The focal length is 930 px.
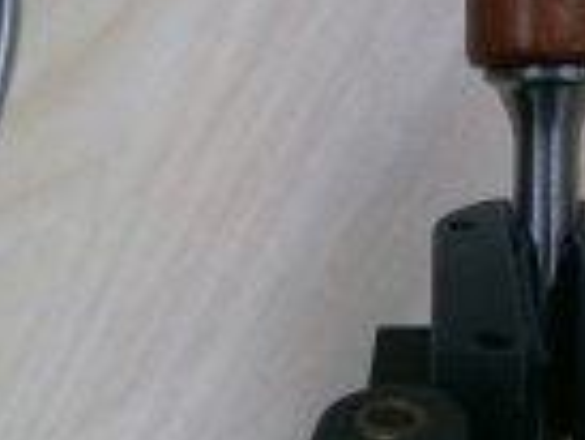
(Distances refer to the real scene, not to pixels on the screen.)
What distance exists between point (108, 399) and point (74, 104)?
56 mm

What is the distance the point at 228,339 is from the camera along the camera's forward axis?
165 mm

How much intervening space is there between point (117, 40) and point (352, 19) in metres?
0.046

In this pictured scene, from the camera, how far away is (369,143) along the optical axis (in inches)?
6.49

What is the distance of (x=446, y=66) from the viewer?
0.536 feet

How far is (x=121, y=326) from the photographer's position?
0.567ft

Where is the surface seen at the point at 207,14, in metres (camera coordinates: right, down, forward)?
(-0.015, -0.038, 0.181)

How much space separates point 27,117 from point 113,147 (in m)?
0.019

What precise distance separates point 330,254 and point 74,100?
0.059 meters

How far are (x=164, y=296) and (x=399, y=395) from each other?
0.322ft

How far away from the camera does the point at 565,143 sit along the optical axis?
0.095 meters

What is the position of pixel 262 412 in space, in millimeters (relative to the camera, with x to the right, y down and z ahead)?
(-5, 33, 160)

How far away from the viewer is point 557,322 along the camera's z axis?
0.097m

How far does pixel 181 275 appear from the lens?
0.171 meters

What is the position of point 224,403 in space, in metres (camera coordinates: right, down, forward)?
(-0.011, 0.032, 0.163)

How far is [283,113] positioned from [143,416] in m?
0.059

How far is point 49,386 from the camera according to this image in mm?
175

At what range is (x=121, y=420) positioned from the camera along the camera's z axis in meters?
0.169
